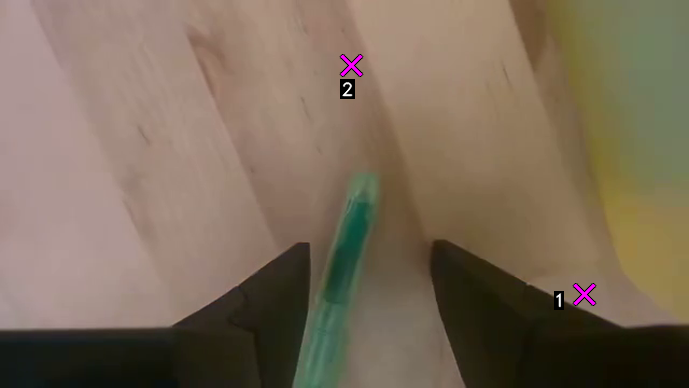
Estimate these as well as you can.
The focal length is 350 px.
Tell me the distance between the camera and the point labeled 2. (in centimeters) 10.7 centimetres
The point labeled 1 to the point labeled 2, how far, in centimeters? 10.2 centimetres
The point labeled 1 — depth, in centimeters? 10.8 centimetres
